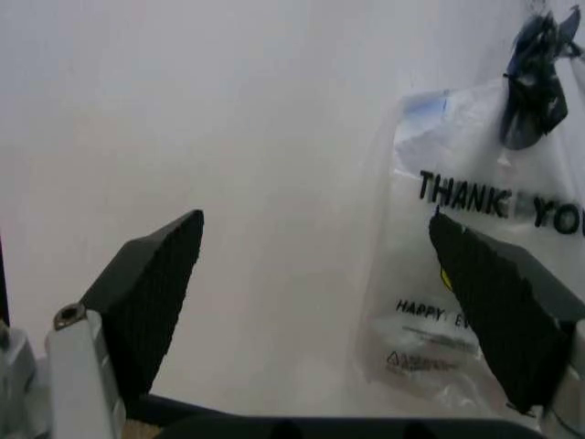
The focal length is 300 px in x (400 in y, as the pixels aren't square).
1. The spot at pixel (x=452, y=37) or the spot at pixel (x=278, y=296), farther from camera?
The spot at pixel (x=278, y=296) is further away.
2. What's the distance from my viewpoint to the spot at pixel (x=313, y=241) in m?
0.488 m or so.
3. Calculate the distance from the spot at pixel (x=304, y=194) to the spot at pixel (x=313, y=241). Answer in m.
Close to 0.061 m.
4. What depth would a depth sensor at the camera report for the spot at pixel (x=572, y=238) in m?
0.397 m, roughly.
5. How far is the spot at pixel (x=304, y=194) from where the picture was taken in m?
0.473 m.
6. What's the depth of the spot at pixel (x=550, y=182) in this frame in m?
Roughly 0.402 m.
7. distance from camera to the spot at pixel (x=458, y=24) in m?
Looks like 0.409 m.
